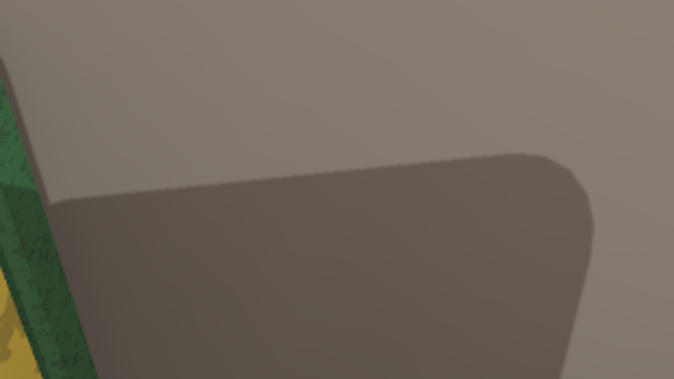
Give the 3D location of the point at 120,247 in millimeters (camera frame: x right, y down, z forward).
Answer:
(-19, 5, 90)

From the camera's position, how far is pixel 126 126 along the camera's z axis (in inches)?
3.17

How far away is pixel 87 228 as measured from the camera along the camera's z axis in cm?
8.9

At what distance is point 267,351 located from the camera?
0.304 feet

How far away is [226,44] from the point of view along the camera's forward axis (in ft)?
0.239

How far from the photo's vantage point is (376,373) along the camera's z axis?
9.0cm

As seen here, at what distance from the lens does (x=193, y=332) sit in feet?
0.308

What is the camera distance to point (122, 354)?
0.099 meters

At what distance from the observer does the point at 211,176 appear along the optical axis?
8.1 cm

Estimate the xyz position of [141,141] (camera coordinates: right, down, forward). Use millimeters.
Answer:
(-16, -4, 81)

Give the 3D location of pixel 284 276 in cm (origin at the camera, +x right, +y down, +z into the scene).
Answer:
(-0.4, 0.7, 8.6)

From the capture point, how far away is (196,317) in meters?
0.093
